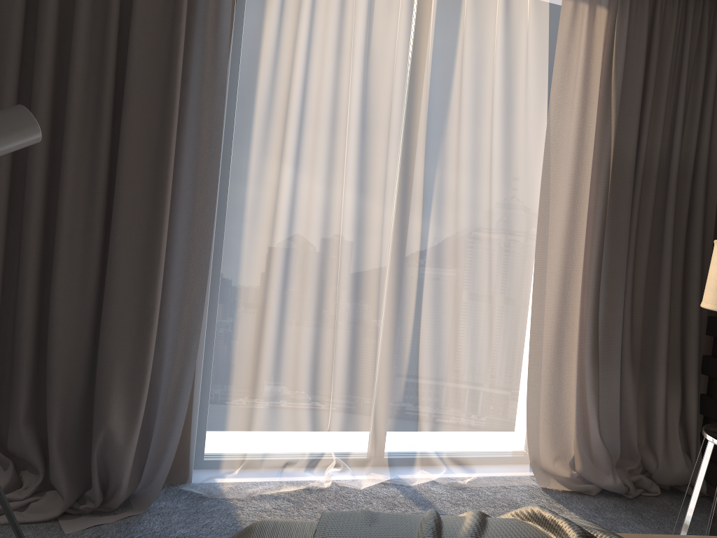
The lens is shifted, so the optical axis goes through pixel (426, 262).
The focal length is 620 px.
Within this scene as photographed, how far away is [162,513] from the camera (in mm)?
2320

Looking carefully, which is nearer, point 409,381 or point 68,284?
point 68,284

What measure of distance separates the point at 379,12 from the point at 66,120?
50.6 inches

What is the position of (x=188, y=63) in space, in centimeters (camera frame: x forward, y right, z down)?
(242, -93, -78)

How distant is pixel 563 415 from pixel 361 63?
187cm

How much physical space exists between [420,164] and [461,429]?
1260 mm

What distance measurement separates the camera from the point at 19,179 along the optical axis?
2.26m

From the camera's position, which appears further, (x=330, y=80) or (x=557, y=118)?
(x=557, y=118)

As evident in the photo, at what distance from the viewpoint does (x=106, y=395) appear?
7.24 feet

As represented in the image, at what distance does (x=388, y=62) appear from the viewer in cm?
262

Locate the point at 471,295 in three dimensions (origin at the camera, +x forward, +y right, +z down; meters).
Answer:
(2.88, 0.21, 0.15)

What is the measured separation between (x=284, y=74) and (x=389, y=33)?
19.0 inches

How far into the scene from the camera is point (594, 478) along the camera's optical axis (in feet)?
9.64

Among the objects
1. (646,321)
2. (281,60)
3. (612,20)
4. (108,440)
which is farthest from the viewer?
(646,321)

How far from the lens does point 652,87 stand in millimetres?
3022

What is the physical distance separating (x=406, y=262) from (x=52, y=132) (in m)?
1.45

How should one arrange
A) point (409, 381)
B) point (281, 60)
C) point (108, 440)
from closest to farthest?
point (108, 440) < point (281, 60) < point (409, 381)

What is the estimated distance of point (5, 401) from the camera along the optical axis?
225cm

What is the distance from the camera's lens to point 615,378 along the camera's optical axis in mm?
2994

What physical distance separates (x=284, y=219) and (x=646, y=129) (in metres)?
1.80

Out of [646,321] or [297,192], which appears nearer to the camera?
[297,192]

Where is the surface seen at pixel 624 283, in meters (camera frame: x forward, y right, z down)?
(3.01, 0.97, 0.10)

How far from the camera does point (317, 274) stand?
2643mm
